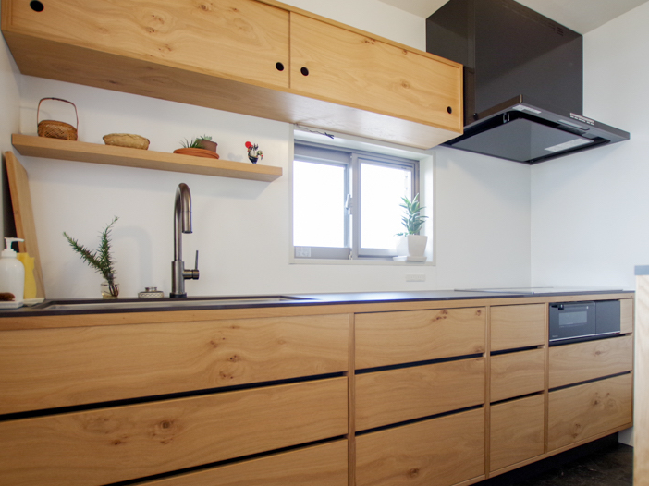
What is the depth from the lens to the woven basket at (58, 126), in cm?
136.7
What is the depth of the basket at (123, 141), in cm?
147.2
